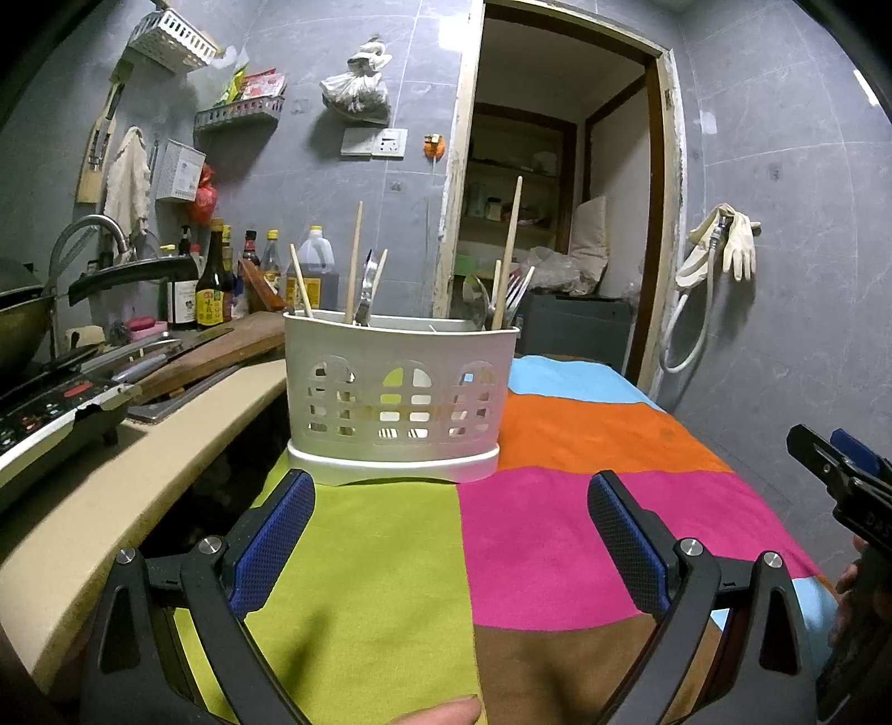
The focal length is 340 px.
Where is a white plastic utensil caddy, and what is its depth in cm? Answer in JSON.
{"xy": [401, 396], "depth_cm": 24.2}
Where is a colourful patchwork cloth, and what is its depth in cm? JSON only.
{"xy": [413, 595], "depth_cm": 15.6}
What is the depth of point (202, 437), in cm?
26.3
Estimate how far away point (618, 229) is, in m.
1.438
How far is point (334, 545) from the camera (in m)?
0.185
